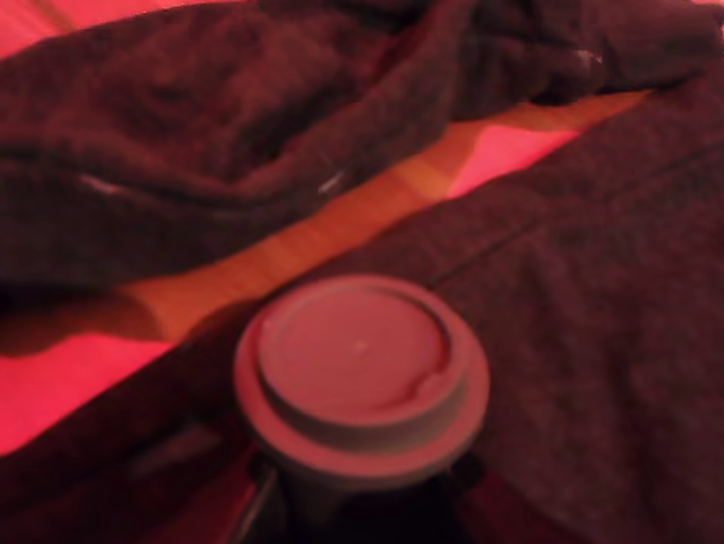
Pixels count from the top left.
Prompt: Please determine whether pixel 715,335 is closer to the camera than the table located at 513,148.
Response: yes

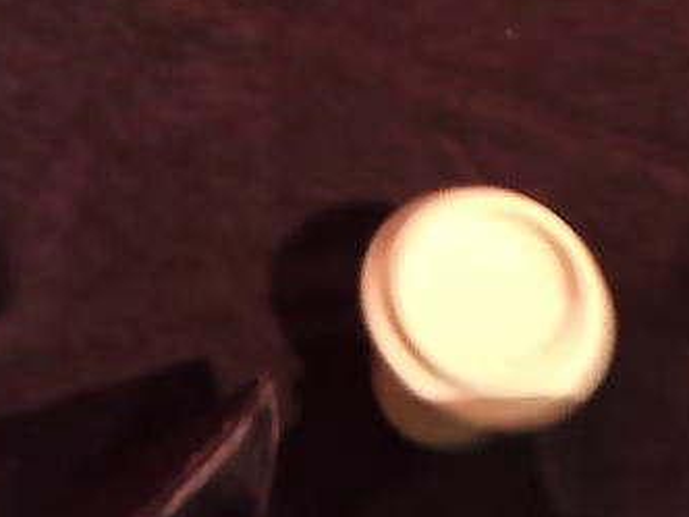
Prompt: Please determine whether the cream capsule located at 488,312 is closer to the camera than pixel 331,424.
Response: yes

